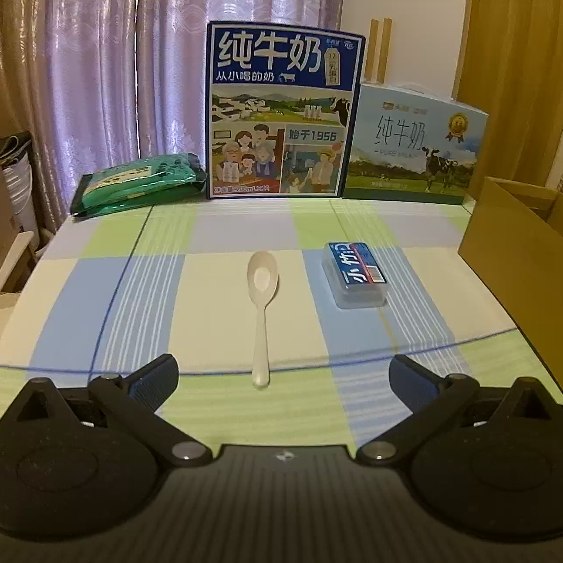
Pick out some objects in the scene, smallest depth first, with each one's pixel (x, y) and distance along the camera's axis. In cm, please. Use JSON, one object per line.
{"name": "small clear plastic box", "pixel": [355, 277], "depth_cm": 32.9}
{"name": "white spoon", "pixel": [262, 275], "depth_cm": 35.3}
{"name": "blue milk carton box", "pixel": [281, 100], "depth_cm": 41.7}
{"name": "green plastic package", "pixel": [162, 179], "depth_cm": 45.2}
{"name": "blue milk carton box", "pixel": [407, 144], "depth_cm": 48.8}
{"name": "white bucket", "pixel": [18, 177], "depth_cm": 92.0}
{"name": "purple curtain", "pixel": [89, 65], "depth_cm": 94.1}
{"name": "purple curtain", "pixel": [171, 34], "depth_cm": 96.7}

